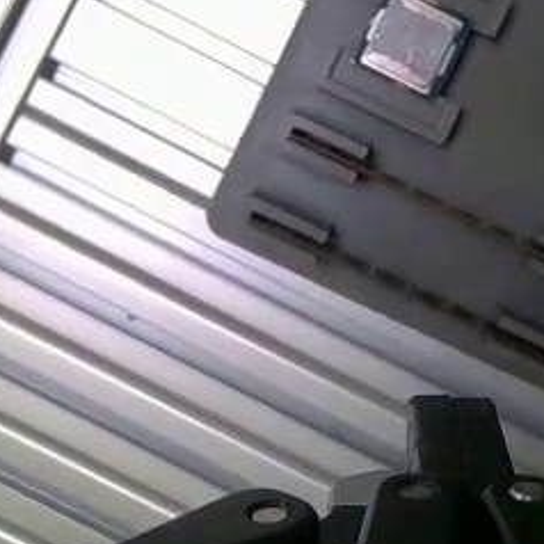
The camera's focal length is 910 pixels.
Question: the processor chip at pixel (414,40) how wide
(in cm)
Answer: 3.5 cm.

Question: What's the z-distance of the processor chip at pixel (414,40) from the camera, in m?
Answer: 0.355 m.

